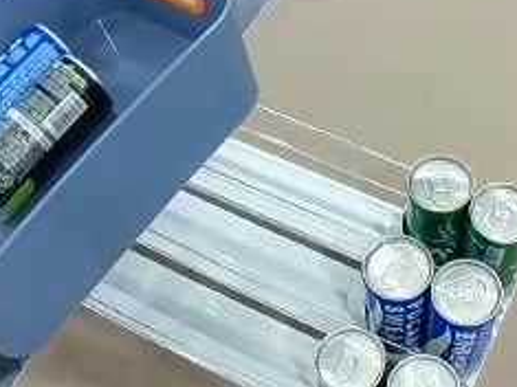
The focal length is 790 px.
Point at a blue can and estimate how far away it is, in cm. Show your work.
Pixel: (397, 269)
Edges: (366, 295), (427, 295)
Size in pixels = 427 - 366 = 61 px
Physical size ≈ 4.4 cm
Depth = focal length · physical size / size in pixels = 790 · 4.4 / 61 = 57.0 cm
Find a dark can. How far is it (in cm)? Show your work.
Pixel: (353, 355)
Edges: (317, 377), (381, 377)
Size in pixels = 381 - 317 = 64 px
Physical size ≈ 4.5 cm
Depth = focal length · physical size / size in pixels = 790 · 4.5 / 64 = 55.5 cm
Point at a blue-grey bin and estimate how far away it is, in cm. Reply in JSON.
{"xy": [137, 9], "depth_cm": 58.4}
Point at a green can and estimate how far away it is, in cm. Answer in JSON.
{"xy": [504, 212], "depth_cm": 58.8}
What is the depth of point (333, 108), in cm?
80.8
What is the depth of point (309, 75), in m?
0.828
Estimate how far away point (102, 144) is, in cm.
42.3
